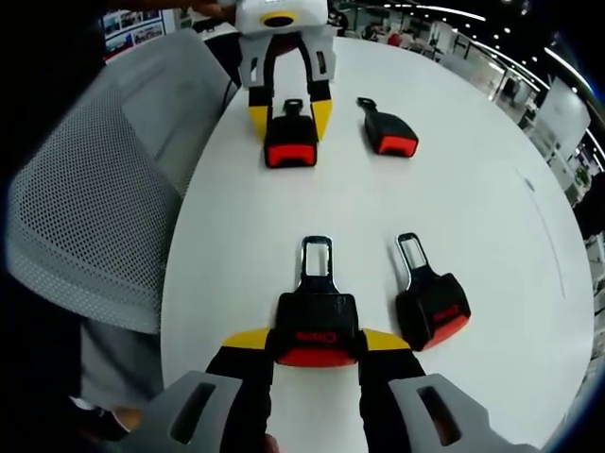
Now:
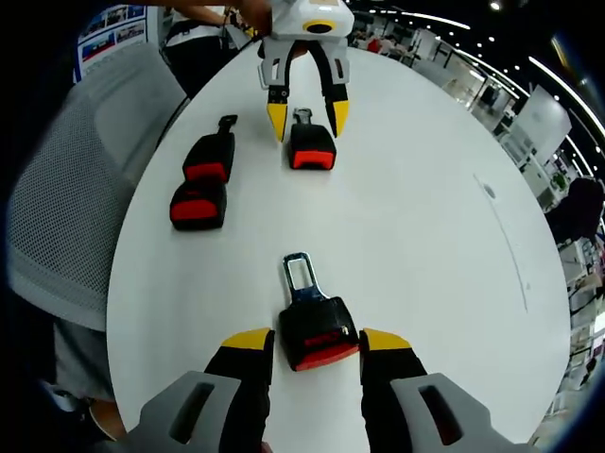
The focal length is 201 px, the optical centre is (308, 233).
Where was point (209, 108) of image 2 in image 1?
hidden
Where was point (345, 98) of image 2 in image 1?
moved
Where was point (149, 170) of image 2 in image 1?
[209, 151]
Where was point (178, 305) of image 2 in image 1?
[270, 296]
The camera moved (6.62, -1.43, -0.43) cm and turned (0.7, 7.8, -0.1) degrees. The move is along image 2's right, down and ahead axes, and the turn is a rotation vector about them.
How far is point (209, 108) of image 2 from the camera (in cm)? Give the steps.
Match in image 1: hidden, so can't triangulate
Depth: about 28.7 cm
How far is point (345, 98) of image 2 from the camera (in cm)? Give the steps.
Match in image 1: it moved, so can't triangulate
Depth: about 19.9 cm
